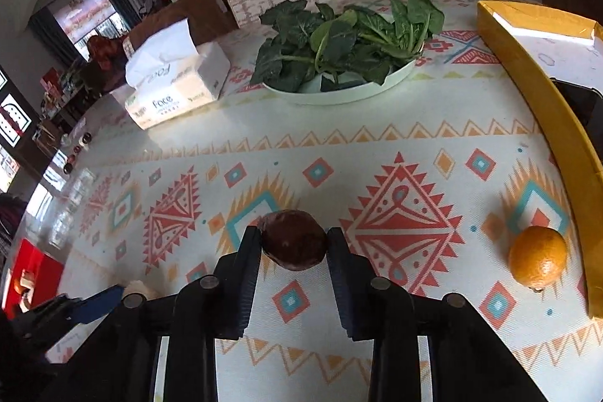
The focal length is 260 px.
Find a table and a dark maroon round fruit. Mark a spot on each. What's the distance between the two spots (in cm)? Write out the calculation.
Table: at (253, 113), depth ≈ 25.7 cm
Dark maroon round fruit: at (295, 238), depth ≈ 10.7 cm
Gap in the image plane ≈ 9.4 cm
Depth gap = 25.7 − 10.7 = 15.0 cm
Straight-line distance = √(gap in the image plane² + depth gap²) = √(9.4² + 15.0²) = 17.7 cm
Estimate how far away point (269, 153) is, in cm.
21.0
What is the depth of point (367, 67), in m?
0.176
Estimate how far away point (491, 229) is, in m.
0.108
